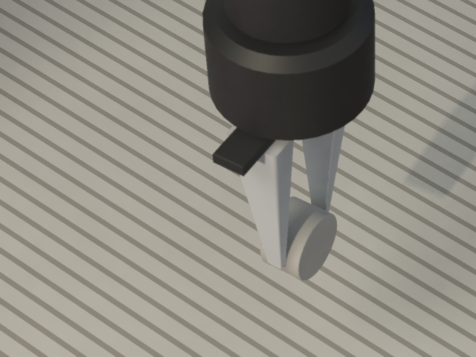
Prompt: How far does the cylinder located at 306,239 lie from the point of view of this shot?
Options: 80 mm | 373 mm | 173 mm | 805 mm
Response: 805 mm

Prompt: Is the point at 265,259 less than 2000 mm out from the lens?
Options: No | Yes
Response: Yes

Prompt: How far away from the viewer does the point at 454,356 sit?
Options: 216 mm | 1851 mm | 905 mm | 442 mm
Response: 905 mm

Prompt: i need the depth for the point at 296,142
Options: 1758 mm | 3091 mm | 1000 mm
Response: 1000 mm

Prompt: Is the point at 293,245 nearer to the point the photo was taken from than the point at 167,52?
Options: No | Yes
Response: Yes

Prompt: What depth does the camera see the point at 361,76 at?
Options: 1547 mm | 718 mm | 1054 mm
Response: 718 mm

